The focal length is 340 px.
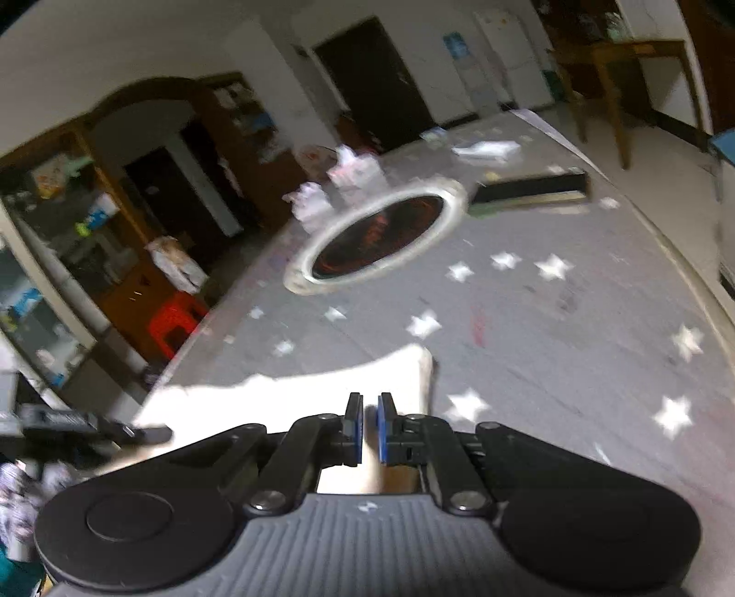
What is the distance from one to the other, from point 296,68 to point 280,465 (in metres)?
4.738

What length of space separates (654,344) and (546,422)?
3.55 inches

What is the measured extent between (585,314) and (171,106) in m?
4.468

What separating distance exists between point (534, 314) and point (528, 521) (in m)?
0.215

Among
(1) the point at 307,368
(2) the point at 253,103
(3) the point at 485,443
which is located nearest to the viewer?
(3) the point at 485,443

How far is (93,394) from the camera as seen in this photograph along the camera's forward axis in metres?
1.435

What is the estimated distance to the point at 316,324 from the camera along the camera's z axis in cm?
38.4

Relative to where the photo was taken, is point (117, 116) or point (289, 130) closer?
point (117, 116)

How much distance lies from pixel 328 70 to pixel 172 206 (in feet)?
9.757

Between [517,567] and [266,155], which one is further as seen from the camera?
[266,155]

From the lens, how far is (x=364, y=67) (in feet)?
12.583

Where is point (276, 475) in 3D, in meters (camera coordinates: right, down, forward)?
(-0.019, 0.032, 0.063)

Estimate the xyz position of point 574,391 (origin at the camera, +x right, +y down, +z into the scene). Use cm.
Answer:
(12.3, 4.3, 17.2)

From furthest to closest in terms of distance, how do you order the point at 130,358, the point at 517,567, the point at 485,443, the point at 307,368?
the point at 130,358 → the point at 307,368 → the point at 485,443 → the point at 517,567

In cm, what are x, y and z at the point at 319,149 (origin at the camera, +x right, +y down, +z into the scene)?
(-60.9, -214.4, 394.2)

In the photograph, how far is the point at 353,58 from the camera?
3.768m

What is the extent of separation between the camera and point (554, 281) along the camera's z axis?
0.248 metres

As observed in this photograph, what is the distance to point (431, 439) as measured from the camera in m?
0.083

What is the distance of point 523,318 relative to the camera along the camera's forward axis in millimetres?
237

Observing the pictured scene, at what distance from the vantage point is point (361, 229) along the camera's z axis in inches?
22.51

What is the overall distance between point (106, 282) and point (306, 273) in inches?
88.37

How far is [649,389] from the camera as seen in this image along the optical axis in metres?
0.142

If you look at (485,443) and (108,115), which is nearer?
(485,443)
